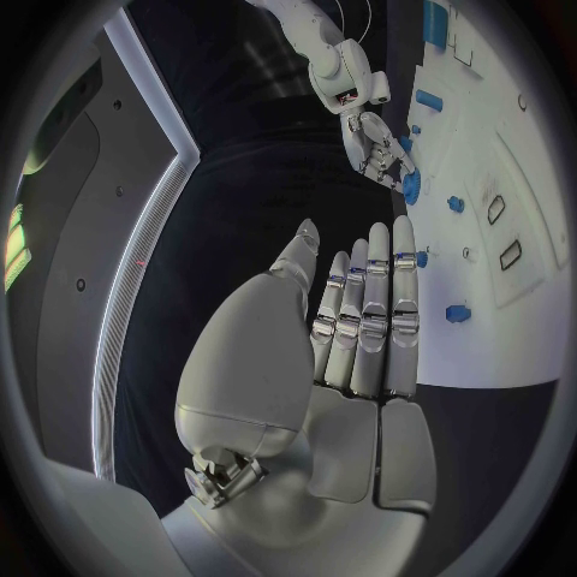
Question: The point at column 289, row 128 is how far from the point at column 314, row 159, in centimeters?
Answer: 39.7 centimeters

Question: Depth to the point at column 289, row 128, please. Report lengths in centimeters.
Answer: 94.0 centimeters

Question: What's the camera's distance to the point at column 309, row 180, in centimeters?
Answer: 75.2 centimeters

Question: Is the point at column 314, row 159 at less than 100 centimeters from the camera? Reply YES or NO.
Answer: YES

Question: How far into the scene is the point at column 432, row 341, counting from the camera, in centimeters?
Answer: 19.8 centimeters

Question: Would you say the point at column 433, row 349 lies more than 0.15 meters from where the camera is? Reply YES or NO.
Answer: YES

